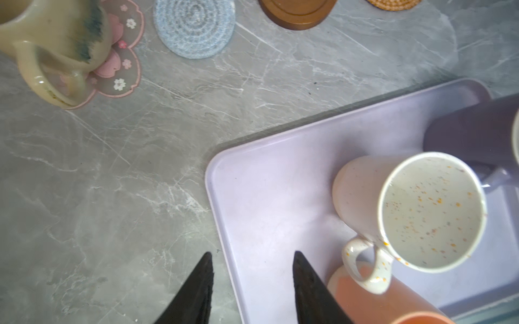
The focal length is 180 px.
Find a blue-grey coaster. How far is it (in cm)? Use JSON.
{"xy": [193, 24], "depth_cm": 23.1}
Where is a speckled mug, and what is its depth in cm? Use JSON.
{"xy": [411, 203], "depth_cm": 20.2}
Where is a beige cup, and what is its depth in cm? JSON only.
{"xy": [55, 34], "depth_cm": 15.9}
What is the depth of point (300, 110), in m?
0.239
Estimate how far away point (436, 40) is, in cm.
24.7
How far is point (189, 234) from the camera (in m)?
0.233
